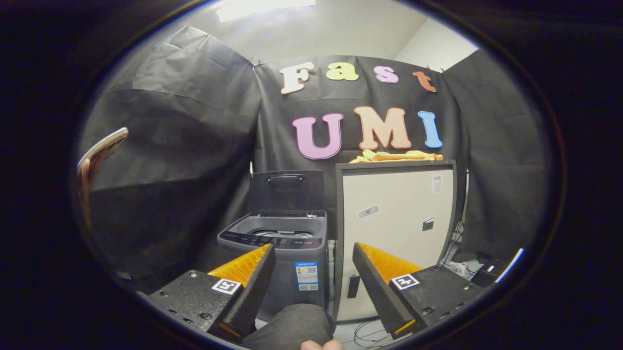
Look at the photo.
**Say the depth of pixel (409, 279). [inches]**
Roughly 2.4 inches.

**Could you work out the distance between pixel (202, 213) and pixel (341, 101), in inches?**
39.2 inches or so.

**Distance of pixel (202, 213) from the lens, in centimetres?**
Around 52.9 centimetres.

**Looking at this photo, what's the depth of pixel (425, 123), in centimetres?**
About 80.3 centimetres.

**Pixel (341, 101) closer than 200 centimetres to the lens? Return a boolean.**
True

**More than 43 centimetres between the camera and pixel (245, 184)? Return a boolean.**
True

